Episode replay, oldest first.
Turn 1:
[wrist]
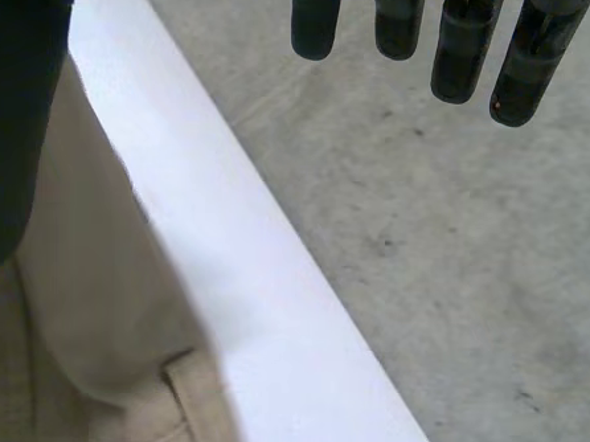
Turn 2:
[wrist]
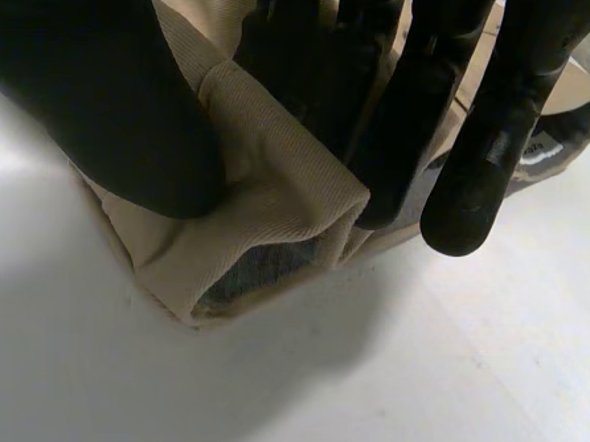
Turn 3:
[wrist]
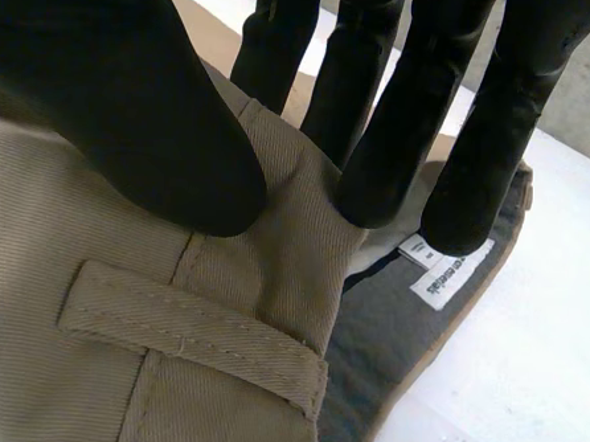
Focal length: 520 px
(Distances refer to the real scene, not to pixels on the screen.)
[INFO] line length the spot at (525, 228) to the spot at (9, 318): 0.34 meters
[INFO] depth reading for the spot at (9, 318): 0.09 meters
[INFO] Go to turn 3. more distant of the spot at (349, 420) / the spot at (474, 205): the spot at (349, 420)
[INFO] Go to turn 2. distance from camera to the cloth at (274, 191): 0.10 meters
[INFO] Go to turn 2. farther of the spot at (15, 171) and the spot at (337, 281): the spot at (337, 281)
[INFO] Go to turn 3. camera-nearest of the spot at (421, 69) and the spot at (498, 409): the spot at (421, 69)
